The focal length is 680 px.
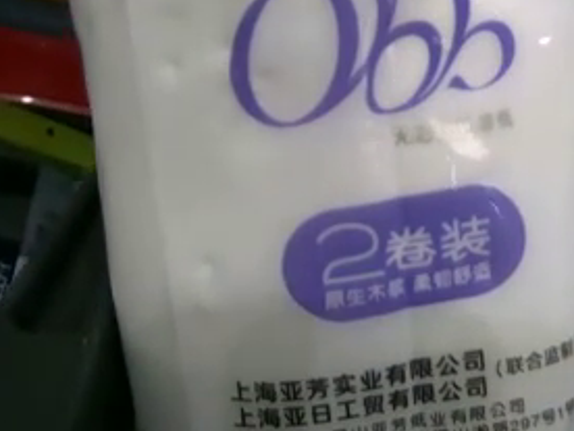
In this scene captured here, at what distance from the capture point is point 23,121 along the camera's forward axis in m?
0.73

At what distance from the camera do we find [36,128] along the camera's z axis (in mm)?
736

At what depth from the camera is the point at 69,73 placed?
351 mm

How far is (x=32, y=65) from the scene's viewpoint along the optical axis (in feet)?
1.14

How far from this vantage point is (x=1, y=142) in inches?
28.91
